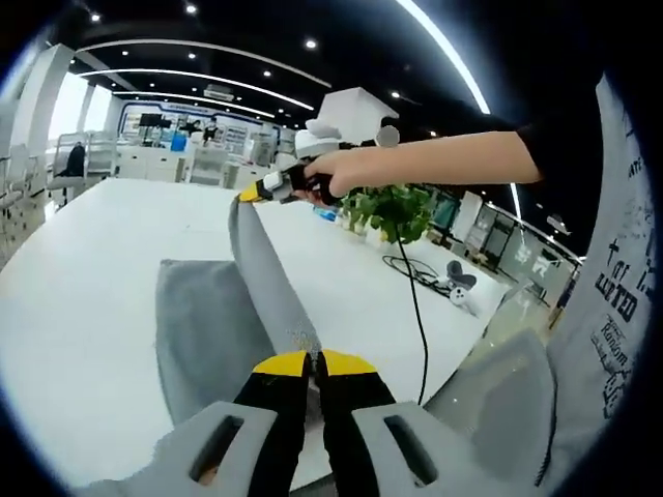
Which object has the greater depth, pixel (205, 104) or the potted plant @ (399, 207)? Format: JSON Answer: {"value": "pixel (205, 104)"}
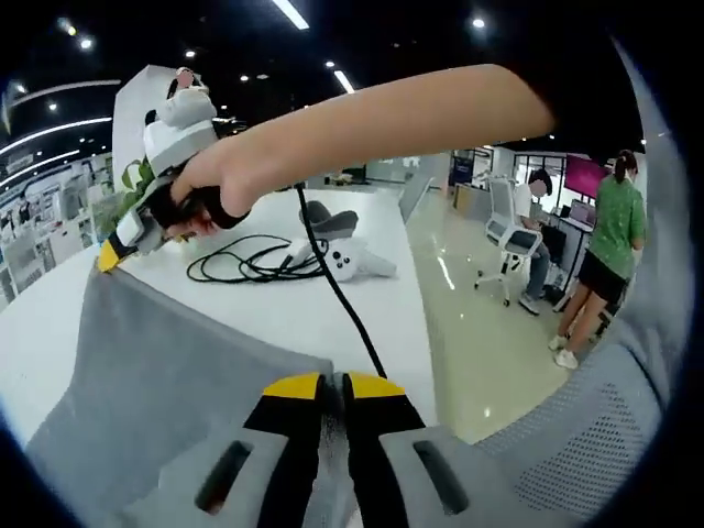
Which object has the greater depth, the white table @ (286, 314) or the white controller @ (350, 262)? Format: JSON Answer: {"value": "white controller"}
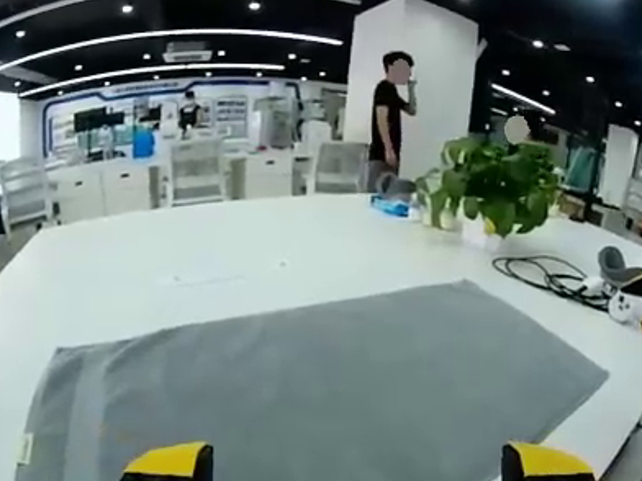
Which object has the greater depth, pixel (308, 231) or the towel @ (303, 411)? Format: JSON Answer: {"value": "pixel (308, 231)"}
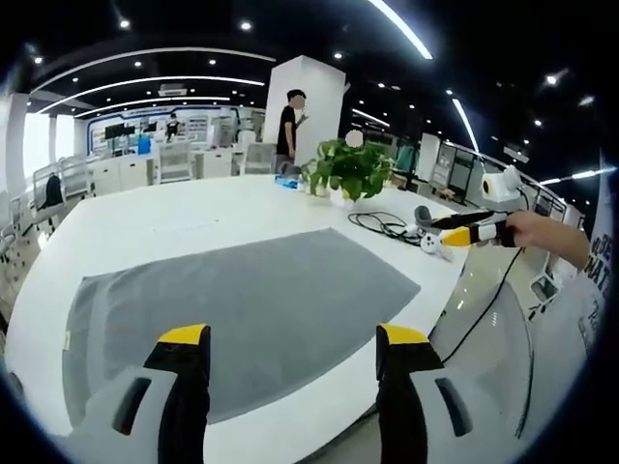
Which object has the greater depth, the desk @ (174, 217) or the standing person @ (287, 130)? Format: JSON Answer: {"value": "standing person"}
